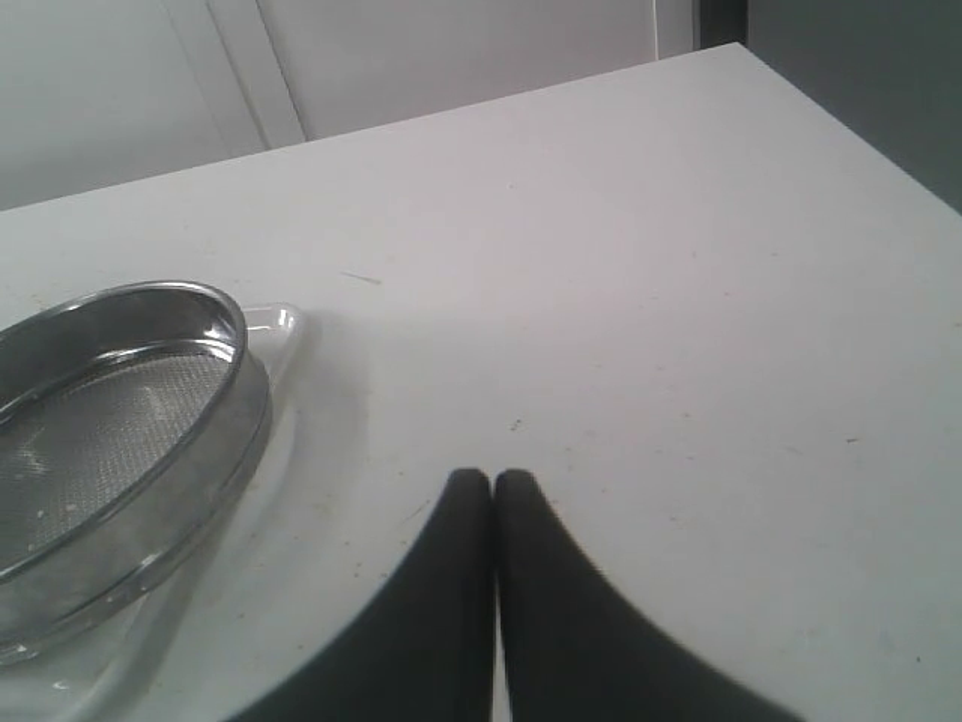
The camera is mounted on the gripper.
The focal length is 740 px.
- How much approach distance remains between the fingertips and the sieve located at (205, 445)?
[a] 12 cm [b] 24 cm [c] 17 cm [d] 34 cm
- [c]
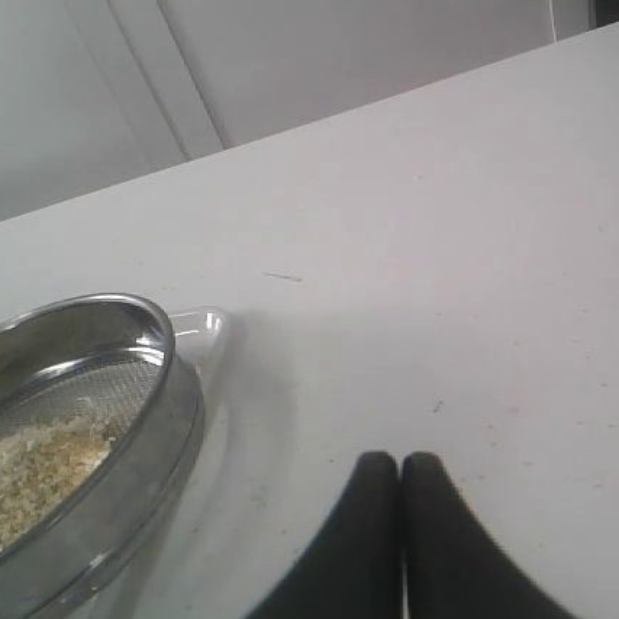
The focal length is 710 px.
- How much approach distance remains between the fingertips and the sieve located at (163, 442)?
[a] 37 cm [b] 11 cm [c] 20 cm [d] 67 cm
- [c]
